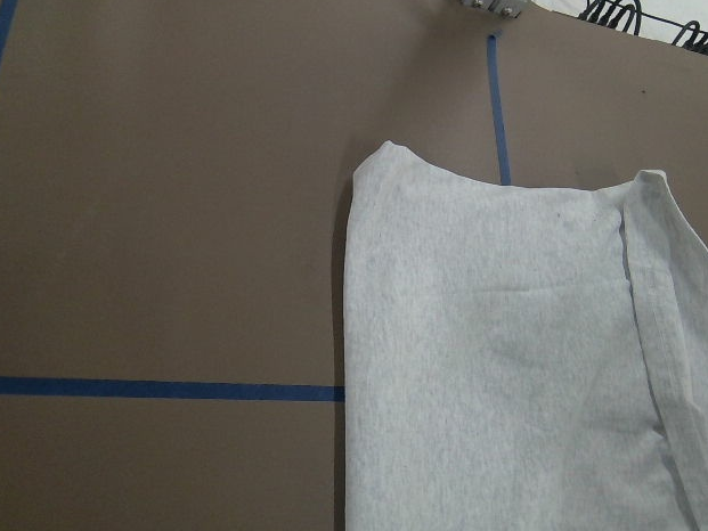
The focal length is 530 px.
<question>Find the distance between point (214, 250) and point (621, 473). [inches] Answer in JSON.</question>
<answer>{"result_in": 13.4}</answer>
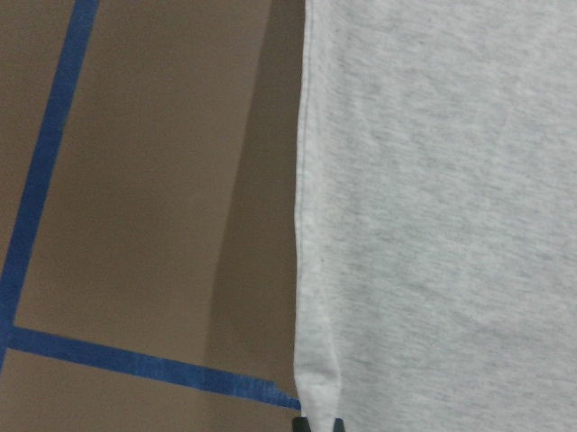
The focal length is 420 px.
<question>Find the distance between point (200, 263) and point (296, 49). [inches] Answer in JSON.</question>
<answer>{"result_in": 3.9}</answer>
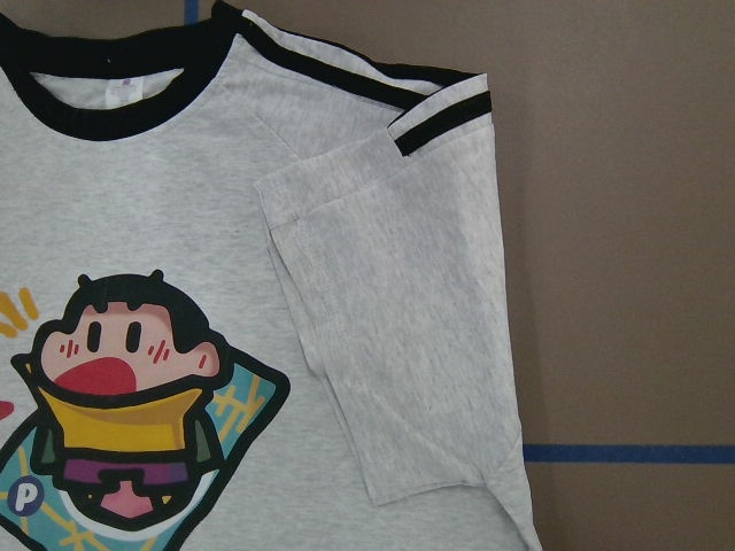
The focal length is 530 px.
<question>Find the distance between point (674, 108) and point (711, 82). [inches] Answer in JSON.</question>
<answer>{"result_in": 1.0}</answer>
